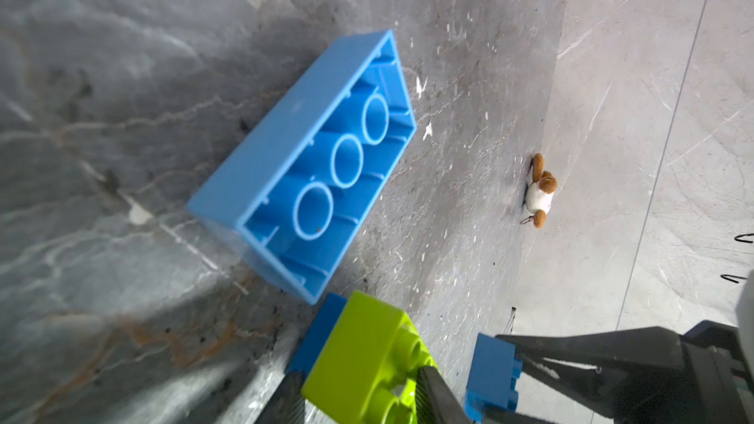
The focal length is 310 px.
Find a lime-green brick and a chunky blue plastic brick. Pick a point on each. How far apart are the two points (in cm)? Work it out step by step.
Lime-green brick: pixel (372, 356), depth ≈ 9.3 cm
Chunky blue plastic brick: pixel (330, 173), depth ≈ 7.4 cm
Gap across the image ≈ 5.0 cm
Depth gap = 9.3 - 7.4 = 1.9 cm
Straight-line distance = sqrt(gap across the image^2 + depth gap^2) = sqrt(5.0^2 + 1.9^2) = 5.3 cm
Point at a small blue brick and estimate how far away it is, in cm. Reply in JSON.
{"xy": [308, 352], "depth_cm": 10.8}
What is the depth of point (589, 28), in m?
0.535
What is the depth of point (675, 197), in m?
0.513
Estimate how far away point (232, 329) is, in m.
0.086
